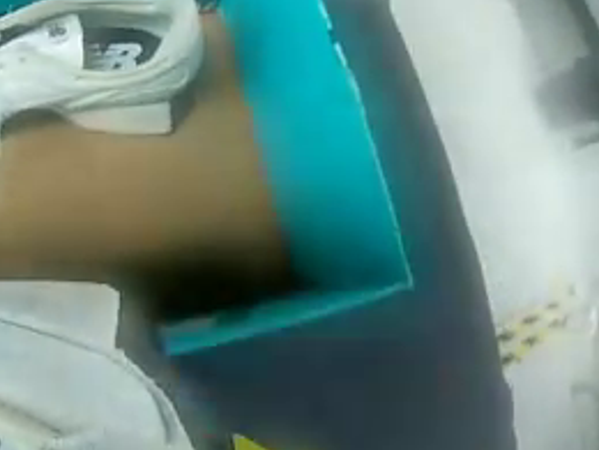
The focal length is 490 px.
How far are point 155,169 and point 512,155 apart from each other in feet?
5.424

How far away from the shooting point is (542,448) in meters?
1.634

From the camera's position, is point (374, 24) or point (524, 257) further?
point (524, 257)

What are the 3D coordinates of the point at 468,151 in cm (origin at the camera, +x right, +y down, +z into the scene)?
(59.6, -25.7, 161.5)

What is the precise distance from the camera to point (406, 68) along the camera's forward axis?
20.88 inches

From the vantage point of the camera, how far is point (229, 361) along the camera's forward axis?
38.7 centimetres

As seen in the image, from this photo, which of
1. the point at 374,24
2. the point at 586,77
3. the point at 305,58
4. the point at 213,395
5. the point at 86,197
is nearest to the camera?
the point at 305,58

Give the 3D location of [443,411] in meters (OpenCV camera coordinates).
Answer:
(0.161, 0.194, 0.480)

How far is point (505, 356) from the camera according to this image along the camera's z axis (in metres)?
1.577

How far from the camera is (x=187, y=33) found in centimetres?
29.0

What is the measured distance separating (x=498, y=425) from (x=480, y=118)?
1.376 meters

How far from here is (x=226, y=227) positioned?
1.290 feet

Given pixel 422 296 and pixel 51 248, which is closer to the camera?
pixel 51 248

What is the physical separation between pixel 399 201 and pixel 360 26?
20.0 centimetres

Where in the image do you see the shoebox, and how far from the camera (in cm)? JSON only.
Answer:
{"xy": [337, 151], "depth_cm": 31.4}

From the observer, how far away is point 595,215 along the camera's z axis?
77.38 inches

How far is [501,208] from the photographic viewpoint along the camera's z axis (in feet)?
5.409

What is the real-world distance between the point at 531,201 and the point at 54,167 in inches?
69.76
